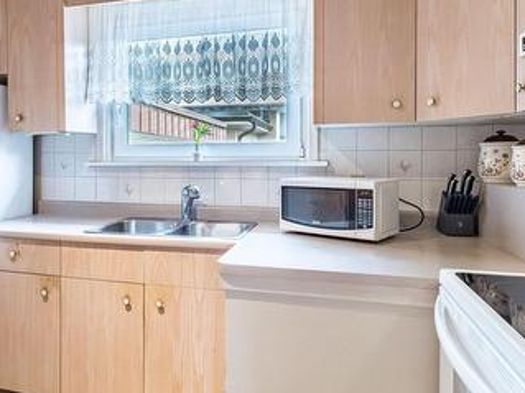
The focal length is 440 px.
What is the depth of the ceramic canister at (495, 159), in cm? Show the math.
Edge pixels: (498, 130), (498, 182)
True span ~ 20.7 cm
Span in the image = 182 - 130 = 52 px
Depth = focal length * true span / span in the image = 440 * 20.7 / 52 = 175.2 cm
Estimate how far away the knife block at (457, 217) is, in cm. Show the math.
Edge pixels: (459, 193), (458, 236)
True span ~ 17.5 cm
Span in the image = sqrt((459 - 458)**2 + (236 - 193)**2) = 43 px
Depth = focal length * true span / span in the image = 440 * 17.5 / 43 = 179.1 cm
